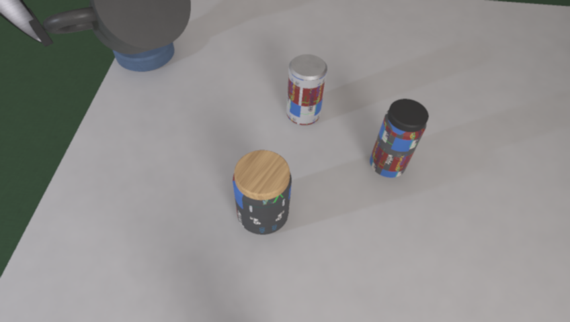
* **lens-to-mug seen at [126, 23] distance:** 278 mm
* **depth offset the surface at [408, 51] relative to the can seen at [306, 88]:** 225 mm
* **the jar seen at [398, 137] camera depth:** 589 mm
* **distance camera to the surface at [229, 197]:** 644 mm
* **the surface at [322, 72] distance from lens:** 652 mm
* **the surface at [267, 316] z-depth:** 535 mm
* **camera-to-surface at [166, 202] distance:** 634 mm
